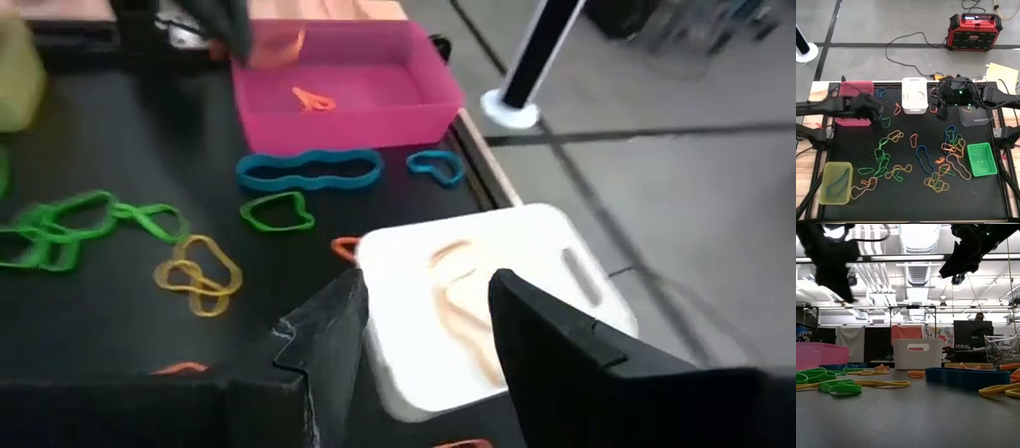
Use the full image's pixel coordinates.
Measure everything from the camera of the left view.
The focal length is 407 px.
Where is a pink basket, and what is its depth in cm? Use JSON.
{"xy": [342, 81], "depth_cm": 56.0}
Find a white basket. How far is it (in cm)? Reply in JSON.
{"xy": [479, 305], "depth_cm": 37.9}
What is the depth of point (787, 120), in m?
2.559
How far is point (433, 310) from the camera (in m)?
0.369
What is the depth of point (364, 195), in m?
0.446
